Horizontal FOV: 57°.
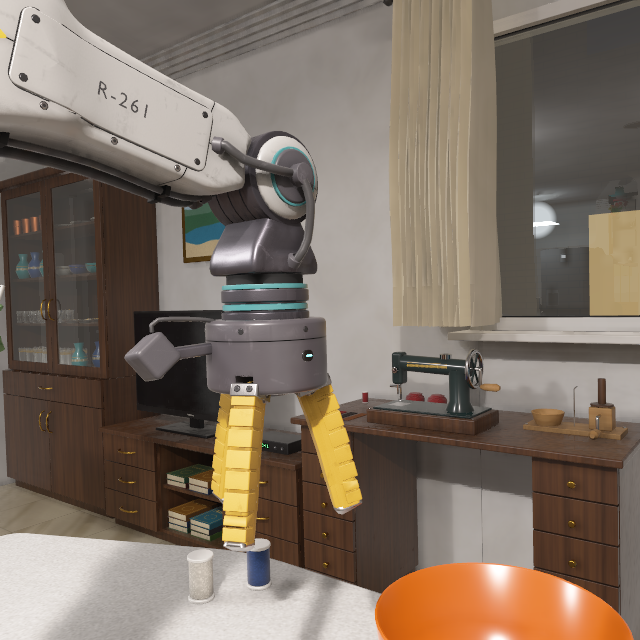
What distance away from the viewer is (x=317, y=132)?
285.4cm

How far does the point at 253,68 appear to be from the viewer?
308.5 centimetres

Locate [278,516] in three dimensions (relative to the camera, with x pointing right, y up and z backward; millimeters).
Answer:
(-175, -828, -2506)

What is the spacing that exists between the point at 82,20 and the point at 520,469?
2934mm

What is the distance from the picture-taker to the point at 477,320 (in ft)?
6.666

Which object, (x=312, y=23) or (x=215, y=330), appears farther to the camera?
(x=312, y=23)

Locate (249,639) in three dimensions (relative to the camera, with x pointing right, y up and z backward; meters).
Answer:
(-0.070, -0.315, -0.587)

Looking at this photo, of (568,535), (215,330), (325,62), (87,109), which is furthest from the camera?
(325,62)

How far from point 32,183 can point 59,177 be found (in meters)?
0.320

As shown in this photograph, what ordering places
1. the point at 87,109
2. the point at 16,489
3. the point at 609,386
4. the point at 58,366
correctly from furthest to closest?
the point at 16,489 > the point at 58,366 > the point at 609,386 > the point at 87,109

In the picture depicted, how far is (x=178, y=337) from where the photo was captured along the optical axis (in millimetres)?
3116

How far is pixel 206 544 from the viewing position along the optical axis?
2819 millimetres

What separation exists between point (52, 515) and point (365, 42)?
3.075 metres

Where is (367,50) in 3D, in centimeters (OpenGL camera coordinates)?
(21.3, 120.8, -266.6)

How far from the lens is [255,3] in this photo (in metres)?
2.844

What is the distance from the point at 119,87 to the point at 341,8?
2.730 m

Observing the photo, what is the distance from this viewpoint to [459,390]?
2048mm

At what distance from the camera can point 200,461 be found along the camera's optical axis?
3.219m

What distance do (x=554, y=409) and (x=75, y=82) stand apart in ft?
6.660

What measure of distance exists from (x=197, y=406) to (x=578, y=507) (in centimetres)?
191.4

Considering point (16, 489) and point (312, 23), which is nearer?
point (312, 23)

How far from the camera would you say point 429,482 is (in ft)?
8.437
